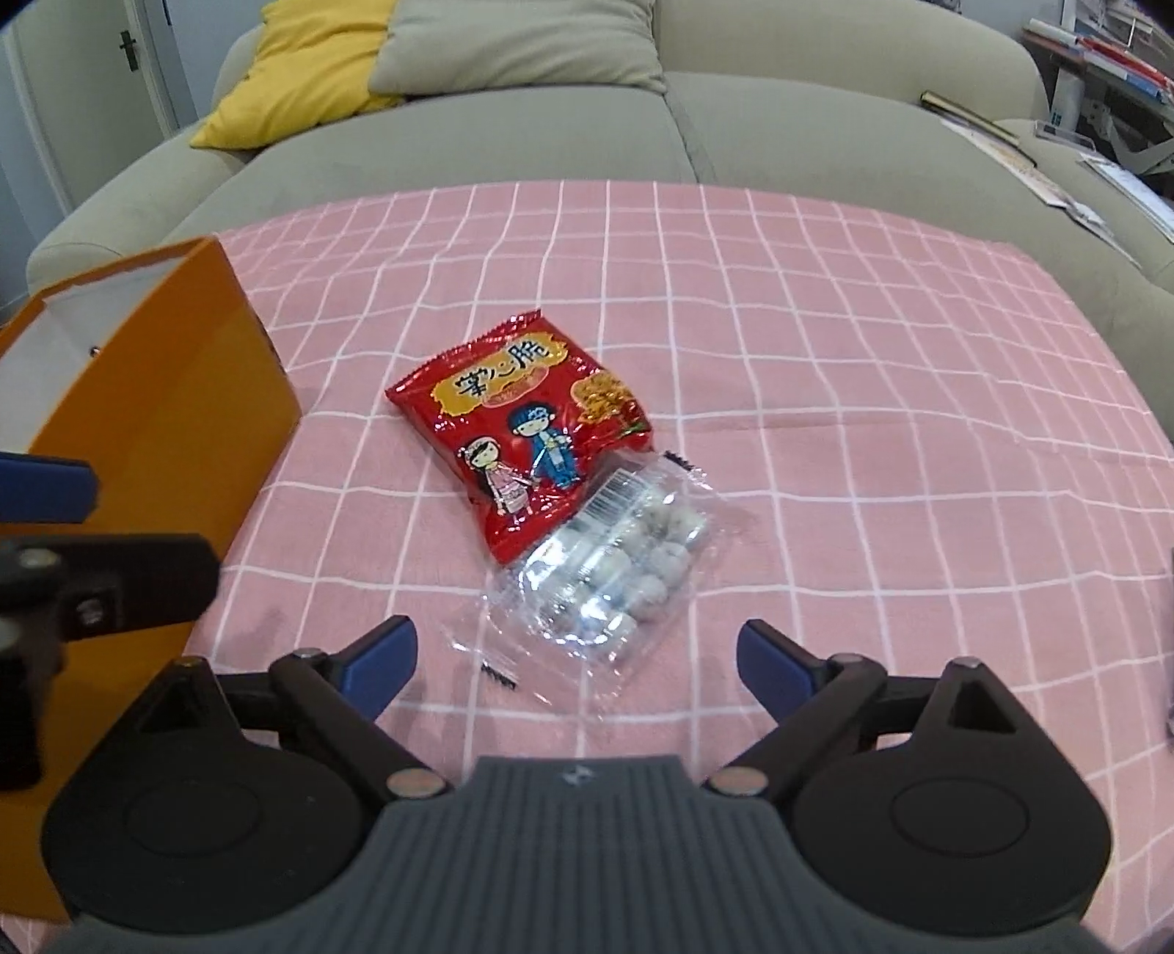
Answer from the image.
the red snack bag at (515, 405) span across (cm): 7.6
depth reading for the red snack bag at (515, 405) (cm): 22.3
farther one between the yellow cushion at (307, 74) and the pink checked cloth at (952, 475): yellow cushion
